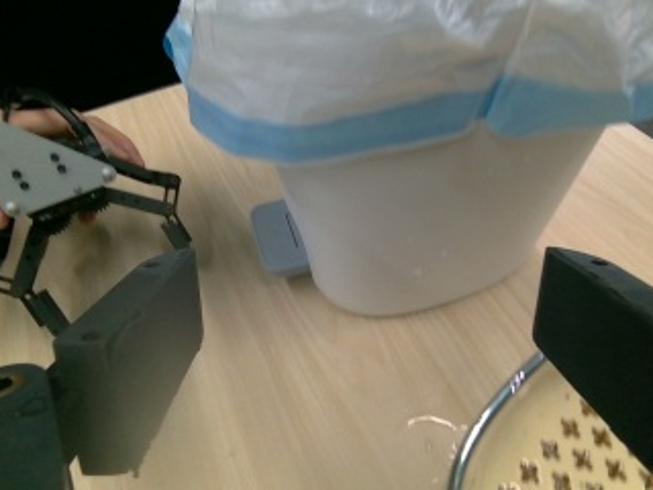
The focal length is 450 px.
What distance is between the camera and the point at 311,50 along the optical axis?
14.8 cm

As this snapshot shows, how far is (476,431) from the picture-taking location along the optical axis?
14.9cm

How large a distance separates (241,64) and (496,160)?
0.121 metres

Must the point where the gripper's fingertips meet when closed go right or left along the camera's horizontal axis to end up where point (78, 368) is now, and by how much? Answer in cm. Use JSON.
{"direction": "left", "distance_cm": 4.5}

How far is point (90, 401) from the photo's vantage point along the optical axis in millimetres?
64

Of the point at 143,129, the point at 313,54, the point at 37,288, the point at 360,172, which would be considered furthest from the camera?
the point at 143,129

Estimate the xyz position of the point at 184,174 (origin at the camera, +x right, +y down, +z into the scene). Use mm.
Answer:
(-134, -67, 421)

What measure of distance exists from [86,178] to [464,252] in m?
0.231

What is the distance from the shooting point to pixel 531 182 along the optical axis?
23.1cm

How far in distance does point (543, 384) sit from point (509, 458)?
0.096 feet

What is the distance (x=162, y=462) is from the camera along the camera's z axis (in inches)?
10.48

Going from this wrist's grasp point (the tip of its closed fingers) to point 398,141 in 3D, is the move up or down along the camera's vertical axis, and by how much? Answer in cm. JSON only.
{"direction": "up", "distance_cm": 4.7}

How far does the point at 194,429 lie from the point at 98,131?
22.2 cm

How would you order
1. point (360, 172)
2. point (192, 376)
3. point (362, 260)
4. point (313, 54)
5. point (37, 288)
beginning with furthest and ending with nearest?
point (37, 288) > point (192, 376) > point (362, 260) > point (360, 172) > point (313, 54)

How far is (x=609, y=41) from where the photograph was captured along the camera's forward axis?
0.474ft

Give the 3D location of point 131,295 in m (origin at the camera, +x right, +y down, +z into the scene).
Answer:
(-0.034, 0.009, 0.077)

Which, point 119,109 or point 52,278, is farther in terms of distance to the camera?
point 119,109

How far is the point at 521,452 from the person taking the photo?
16.2cm

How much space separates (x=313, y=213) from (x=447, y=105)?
0.098 meters

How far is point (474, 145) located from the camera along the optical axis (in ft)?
0.635

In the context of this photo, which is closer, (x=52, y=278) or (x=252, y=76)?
(x=252, y=76)

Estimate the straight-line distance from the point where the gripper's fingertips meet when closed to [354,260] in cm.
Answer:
15.2

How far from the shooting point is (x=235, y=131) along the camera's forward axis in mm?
182

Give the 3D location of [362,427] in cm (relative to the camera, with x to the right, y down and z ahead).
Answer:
(2.2, 11.2, 27.2)

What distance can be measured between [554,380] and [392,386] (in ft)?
0.457

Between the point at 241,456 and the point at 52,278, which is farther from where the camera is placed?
the point at 52,278

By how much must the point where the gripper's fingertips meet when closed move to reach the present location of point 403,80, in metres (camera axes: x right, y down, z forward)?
(0.017, -0.063, 0.039)
